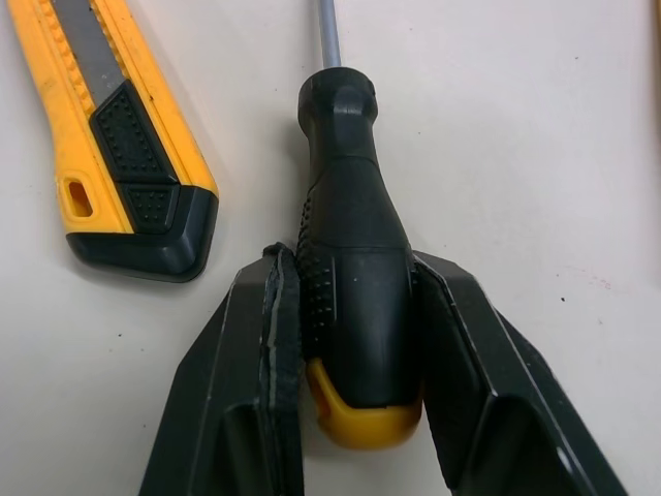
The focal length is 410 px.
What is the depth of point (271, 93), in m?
0.121
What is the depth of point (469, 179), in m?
0.119
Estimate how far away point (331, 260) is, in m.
0.079
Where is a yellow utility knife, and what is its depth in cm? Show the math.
Location: (136, 186)
Edges: (55, 151), (183, 119)
Span in pixels = sqrt((183 - 55)^2 + (151 - 119)^2) = 132 px
True span ≈ 3.2 cm
Distance = focal length * true span / span in pixels = 410 * 3.2 / 132 = 9.9 cm
